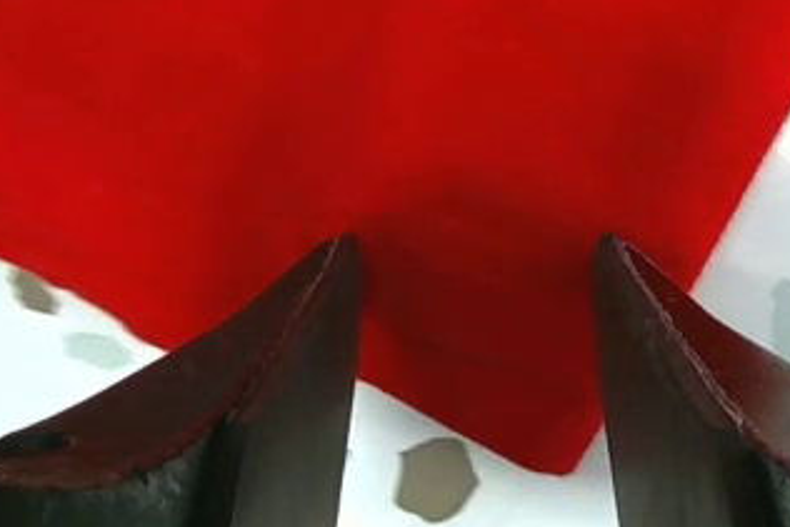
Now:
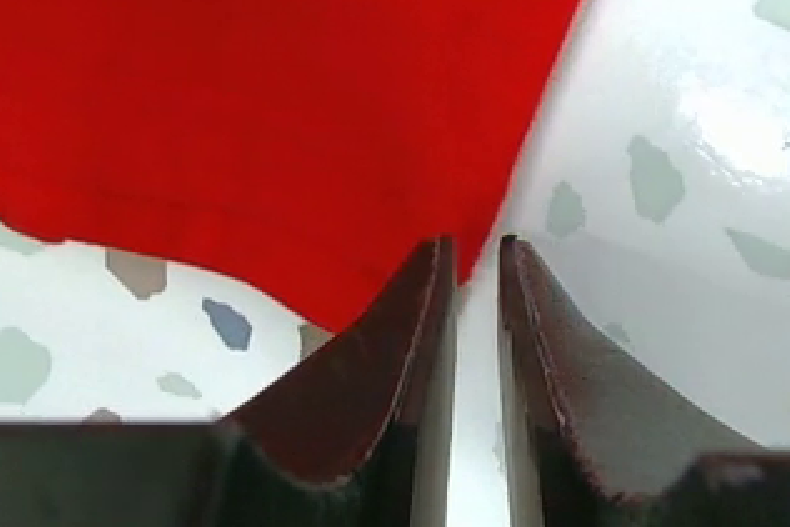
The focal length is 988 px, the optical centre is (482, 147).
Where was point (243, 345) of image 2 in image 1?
hidden
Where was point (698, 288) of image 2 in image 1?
out of view
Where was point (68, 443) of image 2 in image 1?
on the gripper
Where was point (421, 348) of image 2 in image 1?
on the gripper
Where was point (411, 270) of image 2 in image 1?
on the gripper
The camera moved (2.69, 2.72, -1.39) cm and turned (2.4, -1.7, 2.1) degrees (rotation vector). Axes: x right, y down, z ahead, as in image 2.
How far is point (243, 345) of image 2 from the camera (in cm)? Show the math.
Same point in image 1: hidden, so can't triangulate
Depth ≈ 18.5 cm
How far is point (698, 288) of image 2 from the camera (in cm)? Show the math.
Same point in image 1: out of view, so can't triangulate
Depth ≈ 17.5 cm
